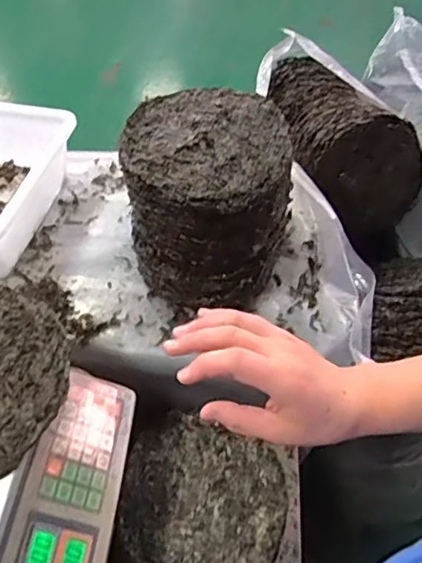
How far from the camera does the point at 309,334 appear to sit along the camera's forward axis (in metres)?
0.70

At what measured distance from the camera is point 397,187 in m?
0.86

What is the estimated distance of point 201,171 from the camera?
23.15 inches

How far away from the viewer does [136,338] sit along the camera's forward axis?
69.9 centimetres

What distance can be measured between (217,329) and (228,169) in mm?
236

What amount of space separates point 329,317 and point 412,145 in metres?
0.33

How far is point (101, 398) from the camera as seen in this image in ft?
2.01

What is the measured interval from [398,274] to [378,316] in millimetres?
117

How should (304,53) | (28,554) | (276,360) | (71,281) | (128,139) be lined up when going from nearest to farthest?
(276,360)
(28,554)
(128,139)
(71,281)
(304,53)

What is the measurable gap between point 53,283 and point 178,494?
12.16 inches

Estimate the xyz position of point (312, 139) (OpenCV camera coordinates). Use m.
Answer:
(0.166, -0.232, 0.839)

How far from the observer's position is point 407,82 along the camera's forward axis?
1.02m

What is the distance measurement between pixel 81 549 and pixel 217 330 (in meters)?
0.28

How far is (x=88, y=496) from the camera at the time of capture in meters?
0.56

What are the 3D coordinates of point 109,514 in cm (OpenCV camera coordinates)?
(-10.1, 22.5, 57.3)

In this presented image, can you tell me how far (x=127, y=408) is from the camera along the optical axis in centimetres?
62.8

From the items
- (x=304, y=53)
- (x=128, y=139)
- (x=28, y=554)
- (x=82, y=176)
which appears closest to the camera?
(x=28, y=554)

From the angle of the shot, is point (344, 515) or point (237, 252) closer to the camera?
point (237, 252)

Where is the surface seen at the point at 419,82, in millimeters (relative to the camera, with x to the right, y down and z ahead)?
(413, -394, 1004)

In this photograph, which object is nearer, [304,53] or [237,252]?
[237,252]

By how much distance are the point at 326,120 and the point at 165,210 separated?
0.40 meters

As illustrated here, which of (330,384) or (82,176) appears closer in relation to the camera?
(330,384)

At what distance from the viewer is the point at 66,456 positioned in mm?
563
